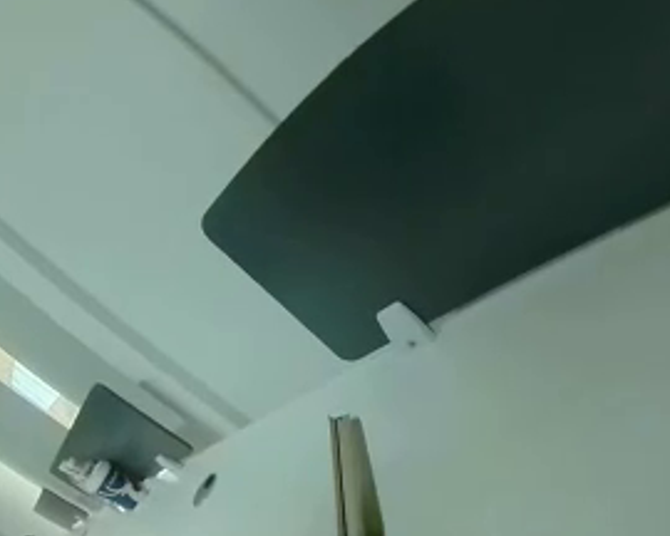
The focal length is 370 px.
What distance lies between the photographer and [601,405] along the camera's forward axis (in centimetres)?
21.1

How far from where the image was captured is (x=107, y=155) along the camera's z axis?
1.738 ft

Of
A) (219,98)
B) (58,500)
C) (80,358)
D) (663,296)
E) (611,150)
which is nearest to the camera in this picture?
(663,296)

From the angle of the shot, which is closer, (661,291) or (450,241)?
(661,291)

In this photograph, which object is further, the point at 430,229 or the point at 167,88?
the point at 167,88

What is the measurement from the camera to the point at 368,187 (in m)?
0.353

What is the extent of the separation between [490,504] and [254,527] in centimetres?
30.9

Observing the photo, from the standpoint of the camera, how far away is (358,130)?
0.330 metres

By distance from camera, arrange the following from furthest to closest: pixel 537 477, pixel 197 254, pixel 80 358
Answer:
pixel 80 358
pixel 197 254
pixel 537 477

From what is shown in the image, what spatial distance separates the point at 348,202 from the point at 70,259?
1.835ft

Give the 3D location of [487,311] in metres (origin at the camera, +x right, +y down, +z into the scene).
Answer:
(0.160, 0.039, 0.383)

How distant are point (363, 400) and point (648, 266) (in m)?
0.318

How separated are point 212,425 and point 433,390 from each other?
596 millimetres

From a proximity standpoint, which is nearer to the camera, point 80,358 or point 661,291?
point 661,291

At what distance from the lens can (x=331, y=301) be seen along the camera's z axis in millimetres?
423

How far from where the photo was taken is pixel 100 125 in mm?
510

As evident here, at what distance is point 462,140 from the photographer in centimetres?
31.7

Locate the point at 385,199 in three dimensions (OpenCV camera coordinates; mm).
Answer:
(45, -63, 356)

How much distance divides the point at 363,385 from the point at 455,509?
0.744 ft

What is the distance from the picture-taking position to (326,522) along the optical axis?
0.301 metres

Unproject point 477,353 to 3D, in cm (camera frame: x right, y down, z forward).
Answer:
(13.7, 7.6, 34.2)

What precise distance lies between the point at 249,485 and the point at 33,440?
5.793ft

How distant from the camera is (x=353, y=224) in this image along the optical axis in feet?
1.226
